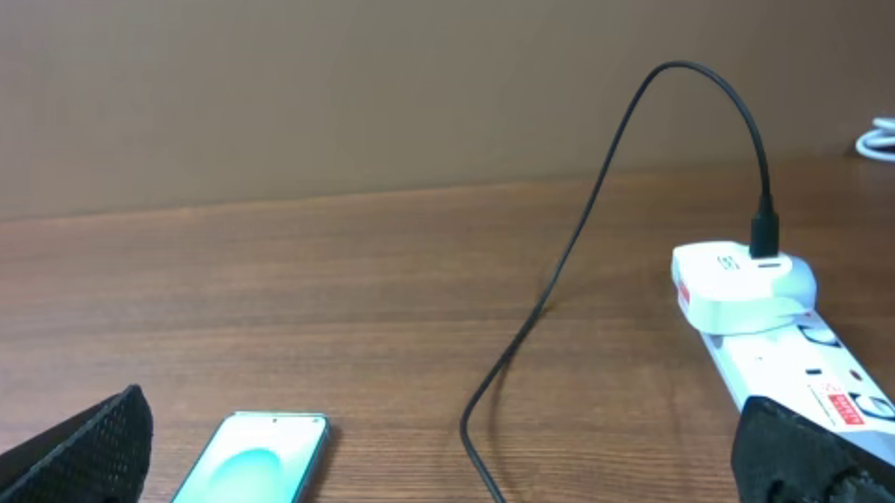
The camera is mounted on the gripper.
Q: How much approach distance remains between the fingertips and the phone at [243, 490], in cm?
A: 14.7 cm
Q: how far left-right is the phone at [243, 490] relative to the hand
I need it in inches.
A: 4.0 in to the left
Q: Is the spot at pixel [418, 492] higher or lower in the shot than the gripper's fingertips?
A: lower
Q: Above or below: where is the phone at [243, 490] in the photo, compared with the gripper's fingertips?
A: below
